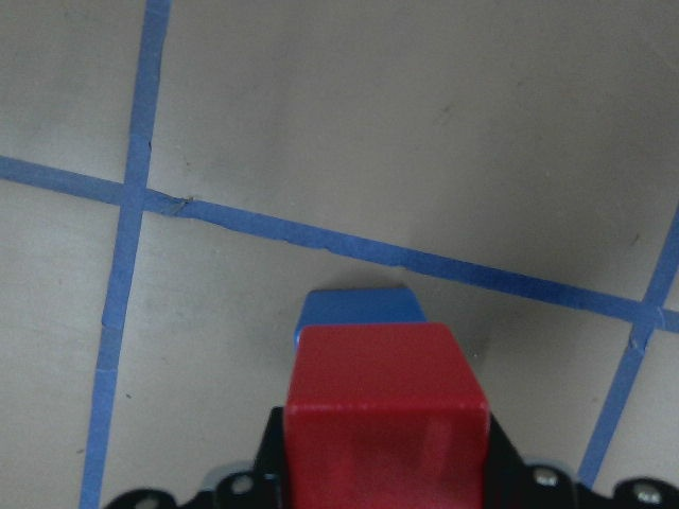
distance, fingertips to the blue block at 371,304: 6 cm
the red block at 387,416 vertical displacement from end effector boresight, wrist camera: Up 2 cm
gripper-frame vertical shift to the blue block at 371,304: Up 3 cm
